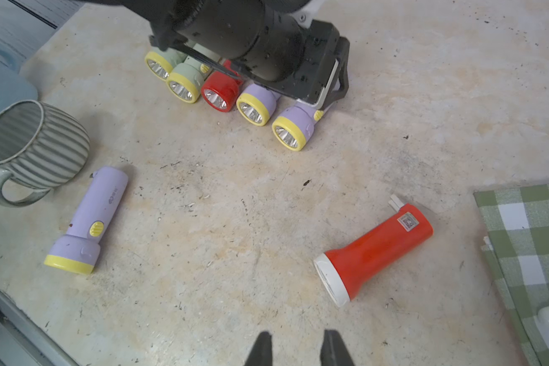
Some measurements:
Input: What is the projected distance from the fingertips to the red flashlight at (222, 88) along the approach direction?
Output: It's 31.3 cm.
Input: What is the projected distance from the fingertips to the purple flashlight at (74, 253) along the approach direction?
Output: It's 17.5 cm.
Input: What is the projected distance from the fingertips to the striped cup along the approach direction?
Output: It's 24.4 cm.
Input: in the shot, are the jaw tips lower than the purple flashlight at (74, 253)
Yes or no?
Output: Yes.
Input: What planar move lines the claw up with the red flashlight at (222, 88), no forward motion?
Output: Move 10.5 cm left and 2.0 cm up.
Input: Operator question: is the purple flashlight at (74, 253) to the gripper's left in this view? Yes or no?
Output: yes
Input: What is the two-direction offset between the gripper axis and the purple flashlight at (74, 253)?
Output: Move 24.9 cm left and 11.9 cm down.
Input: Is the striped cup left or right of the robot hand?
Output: Looks like left.
